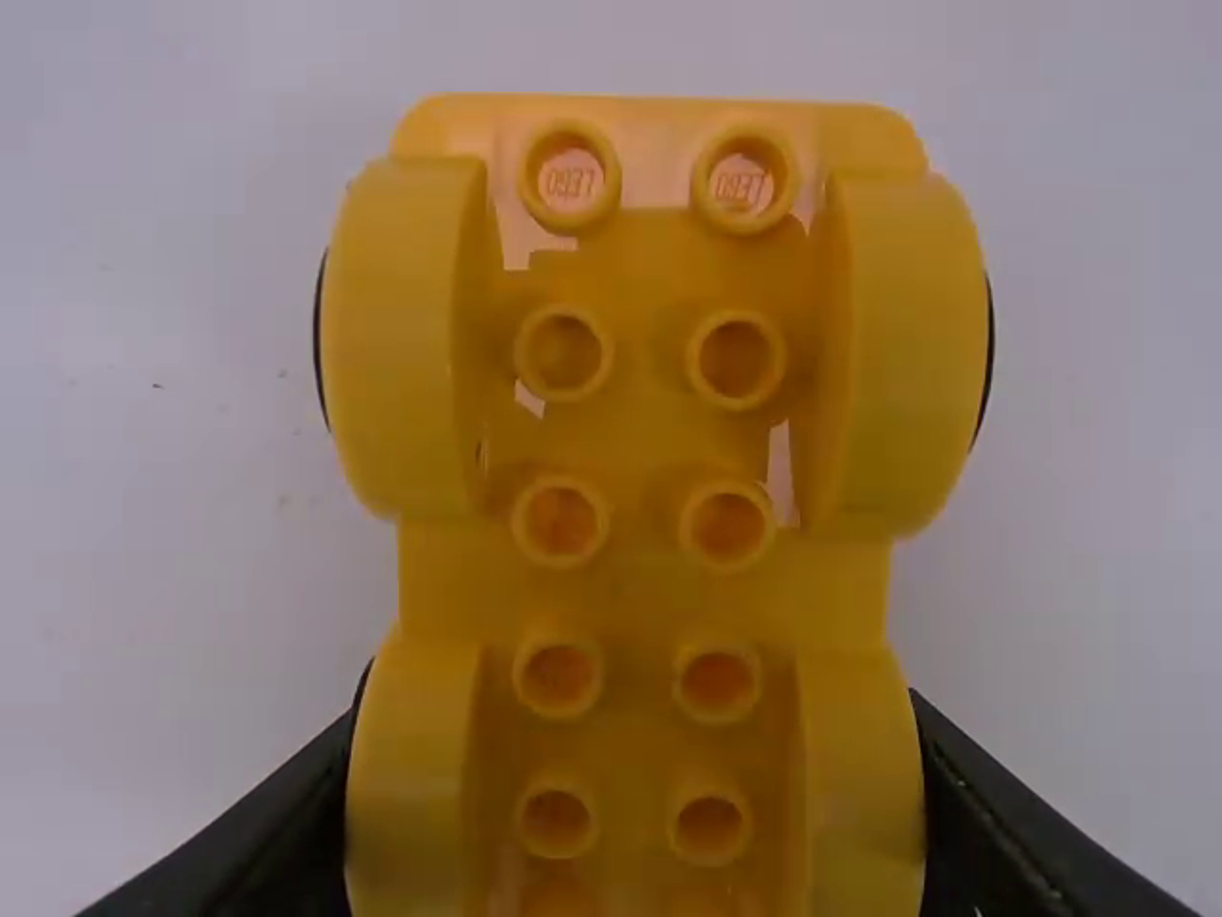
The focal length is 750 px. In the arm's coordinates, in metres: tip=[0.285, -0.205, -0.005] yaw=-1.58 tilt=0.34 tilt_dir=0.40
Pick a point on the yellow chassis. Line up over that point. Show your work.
Yellow chassis: at (650, 449)
Where the gripper would land: (631, 736)
Gap right in the image ≈ 0.005 m
Gap up in the image ≈ 0.039 m
Image right, in the arm's axes = (cos(yaw), sin(yaw)) = (cos(-1.58), sin(-1.58)) = (-0.009, -1.000)
Image up, in the arm's axes = (-sin(yaw), cos(yaw)) = (1.000, -0.009)
Move = gap right × image right + gap up × image up = 0.005 × (-0.009, -1.000) + 0.039 × (1.000, -0.009) = (0.039, -0.005) m
New position = tip + move = (0.285, -0.205) + (0.039, -0.005) = (0.324, -0.210) m
Length of the move = √(0.039² + (-0.005)²) = 0.039 m
Already lined up (within 0.02 m)? 0.039 ≥ 0.02, so no
